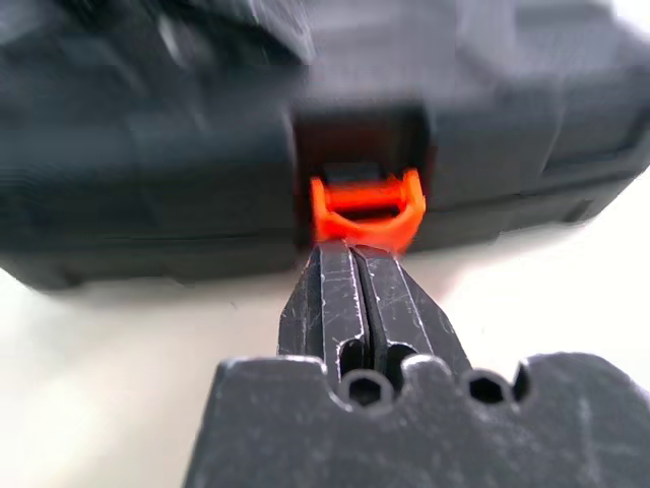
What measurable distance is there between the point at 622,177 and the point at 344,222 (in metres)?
0.101

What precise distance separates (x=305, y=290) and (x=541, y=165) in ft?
0.291

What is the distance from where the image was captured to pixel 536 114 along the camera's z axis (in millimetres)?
110

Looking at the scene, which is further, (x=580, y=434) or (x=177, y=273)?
(x=177, y=273)

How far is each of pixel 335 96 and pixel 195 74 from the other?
1.68 inches

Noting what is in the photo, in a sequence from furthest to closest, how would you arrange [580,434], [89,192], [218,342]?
[218,342], [89,192], [580,434]

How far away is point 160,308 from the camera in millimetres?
133

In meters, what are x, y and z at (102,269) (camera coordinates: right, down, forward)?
(-0.069, 0.009, 0.126)

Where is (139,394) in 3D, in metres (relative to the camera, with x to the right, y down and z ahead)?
(-0.053, 0.044, 0.115)

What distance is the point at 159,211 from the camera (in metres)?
0.108

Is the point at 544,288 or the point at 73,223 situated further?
the point at 544,288

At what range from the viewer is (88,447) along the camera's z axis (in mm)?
106

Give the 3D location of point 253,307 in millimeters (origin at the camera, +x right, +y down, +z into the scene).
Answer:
(-22, 22, 133)

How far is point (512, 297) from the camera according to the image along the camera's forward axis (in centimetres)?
13.7

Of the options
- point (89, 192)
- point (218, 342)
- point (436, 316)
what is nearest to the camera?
point (436, 316)

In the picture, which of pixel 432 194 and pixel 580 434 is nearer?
pixel 580 434

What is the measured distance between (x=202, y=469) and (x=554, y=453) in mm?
36

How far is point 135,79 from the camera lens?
11.6 centimetres

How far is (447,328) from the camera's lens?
0.064m

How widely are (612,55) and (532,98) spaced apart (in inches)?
1.50

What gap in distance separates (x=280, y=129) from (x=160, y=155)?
0.100 feet

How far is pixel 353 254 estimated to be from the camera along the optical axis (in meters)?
0.090

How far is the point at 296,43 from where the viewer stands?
0.389ft
